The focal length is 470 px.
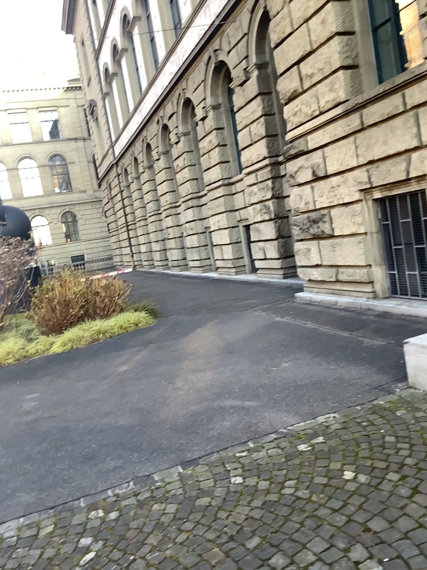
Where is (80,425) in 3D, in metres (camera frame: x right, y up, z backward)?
(-1.28, -1.42, -4.55)

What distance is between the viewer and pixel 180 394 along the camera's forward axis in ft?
16.3

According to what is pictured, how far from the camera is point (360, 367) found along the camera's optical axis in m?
4.67

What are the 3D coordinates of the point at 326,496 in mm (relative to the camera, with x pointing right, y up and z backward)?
(662, -1258, -2723)

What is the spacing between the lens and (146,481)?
10.8ft

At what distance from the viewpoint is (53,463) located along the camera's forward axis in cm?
386

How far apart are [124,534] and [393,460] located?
5.59ft

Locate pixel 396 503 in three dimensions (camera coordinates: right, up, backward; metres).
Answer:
(0.99, -1.21, -2.55)

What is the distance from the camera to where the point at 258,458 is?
3322 millimetres

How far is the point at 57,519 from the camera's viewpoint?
303 cm

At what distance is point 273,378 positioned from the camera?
4945mm

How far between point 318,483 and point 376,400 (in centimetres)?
126

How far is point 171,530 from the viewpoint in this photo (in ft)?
8.80

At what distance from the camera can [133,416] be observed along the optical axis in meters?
4.55

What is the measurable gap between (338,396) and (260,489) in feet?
5.00
